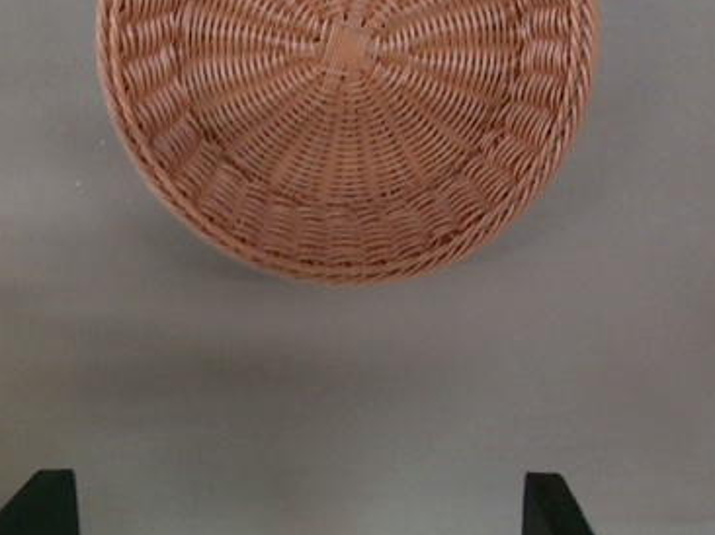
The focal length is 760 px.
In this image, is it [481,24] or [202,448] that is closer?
[481,24]

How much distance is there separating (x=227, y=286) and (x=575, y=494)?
33.6 centimetres

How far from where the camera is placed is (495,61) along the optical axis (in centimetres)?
48.1

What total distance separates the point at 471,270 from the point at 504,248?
0.029m

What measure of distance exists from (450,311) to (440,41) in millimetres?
199

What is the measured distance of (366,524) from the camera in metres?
0.644

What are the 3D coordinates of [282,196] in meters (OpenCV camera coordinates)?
(-0.051, -0.049, 0.515)

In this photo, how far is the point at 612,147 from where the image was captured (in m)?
0.520

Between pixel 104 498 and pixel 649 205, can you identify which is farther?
pixel 104 498

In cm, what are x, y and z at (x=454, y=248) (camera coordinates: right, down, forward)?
(6.2, -1.2, 48.8)

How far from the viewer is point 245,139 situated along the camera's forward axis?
503mm

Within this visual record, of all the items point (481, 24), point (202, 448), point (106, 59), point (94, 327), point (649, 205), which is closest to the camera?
point (106, 59)

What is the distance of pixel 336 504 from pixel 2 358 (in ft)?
0.950

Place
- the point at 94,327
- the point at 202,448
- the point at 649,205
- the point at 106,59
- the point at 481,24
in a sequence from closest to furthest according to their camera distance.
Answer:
the point at 106,59 → the point at 481,24 → the point at 649,205 → the point at 94,327 → the point at 202,448

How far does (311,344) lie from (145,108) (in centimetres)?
21.6

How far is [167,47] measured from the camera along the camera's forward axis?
0.472m

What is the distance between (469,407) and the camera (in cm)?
60.0

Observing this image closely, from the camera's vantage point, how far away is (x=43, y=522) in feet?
0.444

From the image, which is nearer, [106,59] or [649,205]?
[106,59]

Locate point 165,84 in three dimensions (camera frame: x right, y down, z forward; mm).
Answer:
(-122, -116, 476)

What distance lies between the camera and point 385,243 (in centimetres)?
50.7

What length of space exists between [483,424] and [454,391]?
4.0cm

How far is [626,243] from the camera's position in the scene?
21.57 inches
